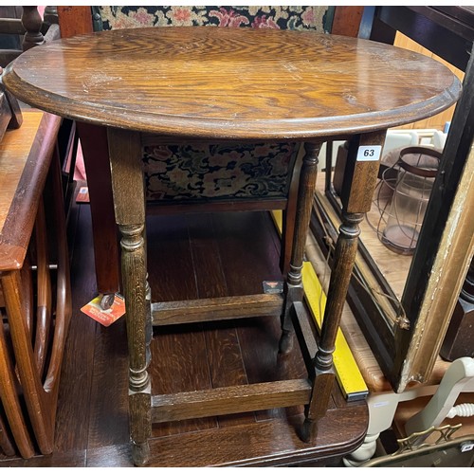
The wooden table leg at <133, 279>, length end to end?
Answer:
0.50 metres.
